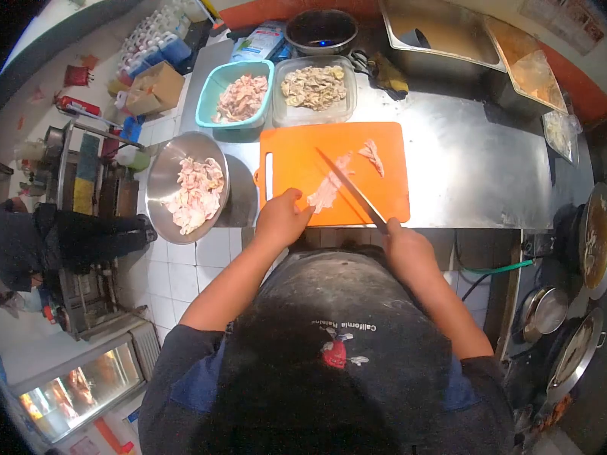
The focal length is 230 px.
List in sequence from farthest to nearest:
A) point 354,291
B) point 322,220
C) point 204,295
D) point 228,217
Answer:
point 228,217 → point 322,220 → point 204,295 → point 354,291

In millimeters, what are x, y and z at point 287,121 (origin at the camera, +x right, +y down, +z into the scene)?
(-43, -268, 548)

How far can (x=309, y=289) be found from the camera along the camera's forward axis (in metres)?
0.326

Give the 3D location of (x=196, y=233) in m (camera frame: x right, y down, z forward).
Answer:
(-0.268, 0.014, 0.536)

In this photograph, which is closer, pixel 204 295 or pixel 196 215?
pixel 204 295

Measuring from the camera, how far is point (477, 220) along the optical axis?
45.3cm

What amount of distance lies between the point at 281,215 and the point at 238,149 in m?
0.277

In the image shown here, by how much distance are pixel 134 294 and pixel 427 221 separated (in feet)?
7.381

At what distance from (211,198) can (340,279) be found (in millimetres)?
400

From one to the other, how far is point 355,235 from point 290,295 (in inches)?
40.72

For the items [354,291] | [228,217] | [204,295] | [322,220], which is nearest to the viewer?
[354,291]

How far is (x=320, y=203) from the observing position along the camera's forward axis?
0.523 meters

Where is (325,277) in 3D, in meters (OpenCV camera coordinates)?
(0.033, 0.078, 0.354)

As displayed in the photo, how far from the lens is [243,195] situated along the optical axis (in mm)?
572

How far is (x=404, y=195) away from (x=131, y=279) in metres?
2.177

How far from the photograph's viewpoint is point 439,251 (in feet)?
3.908

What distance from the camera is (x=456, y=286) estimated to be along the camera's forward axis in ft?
3.870

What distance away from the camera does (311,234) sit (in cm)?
133.9

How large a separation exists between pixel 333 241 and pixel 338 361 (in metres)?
1.140

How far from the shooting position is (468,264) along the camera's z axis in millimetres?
1171

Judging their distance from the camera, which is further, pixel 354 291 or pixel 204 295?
pixel 204 295

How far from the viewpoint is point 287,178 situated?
1.769 feet
